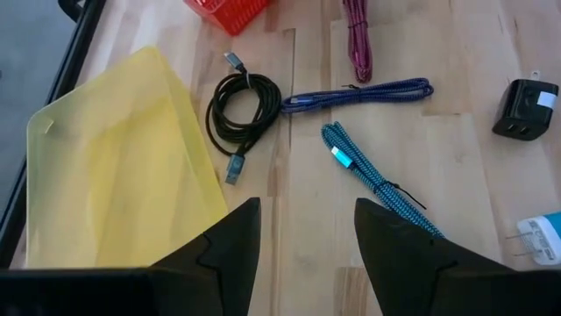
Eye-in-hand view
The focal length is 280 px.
[request] Because of the yellow bin at pixel <125, 198>, which side of the frame is the safe lane, right or left?
[reply] Right.
[request] If I crop the image to keep only what lies right of the gripper, will the black plug cube at pixel <524, 113> still be in the crop?
[reply] Yes.
[request] Which side of the yellow bin at pixel <125, 198> do I nudge, left or right, so it ends up farther from the middle of the image?
[reply] Right.
